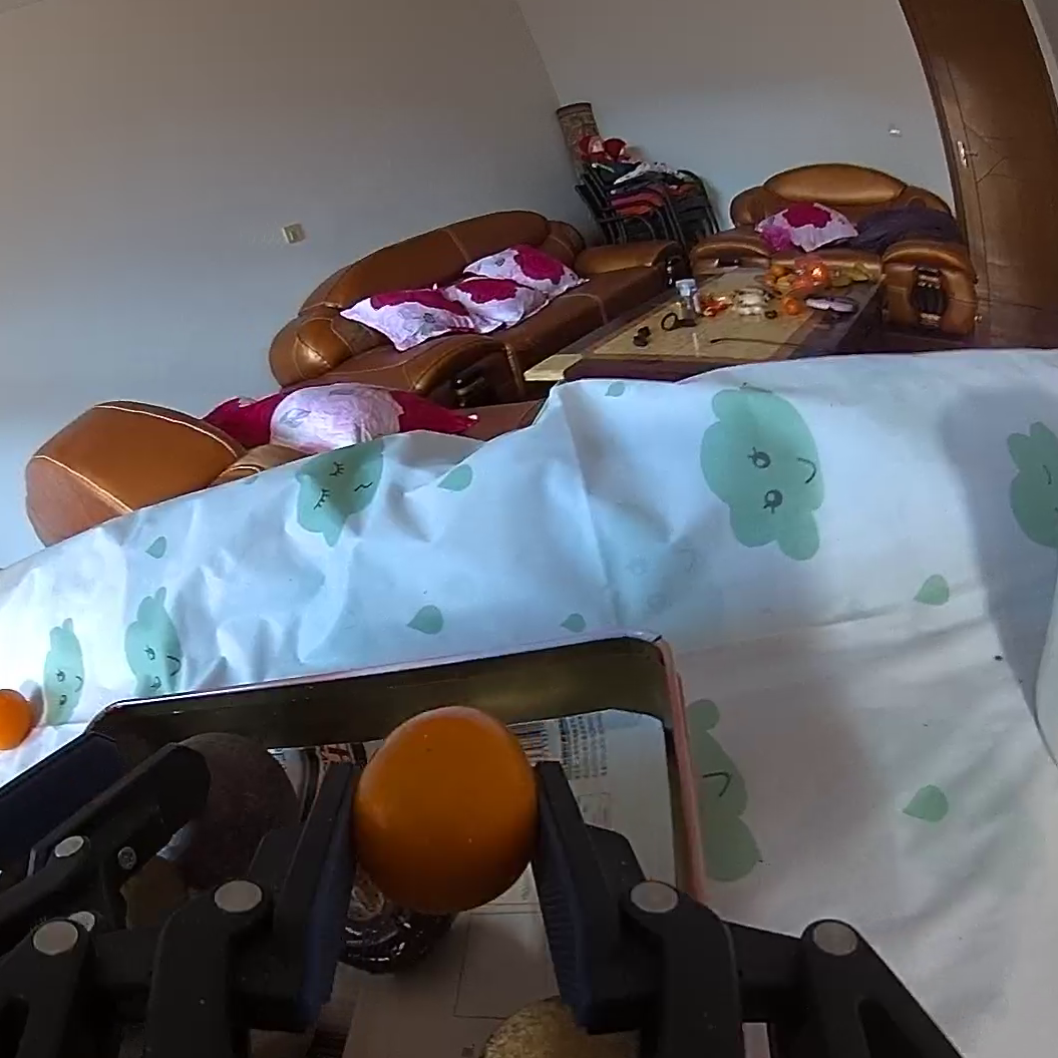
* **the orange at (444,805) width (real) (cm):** 3.1
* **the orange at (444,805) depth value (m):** 0.099
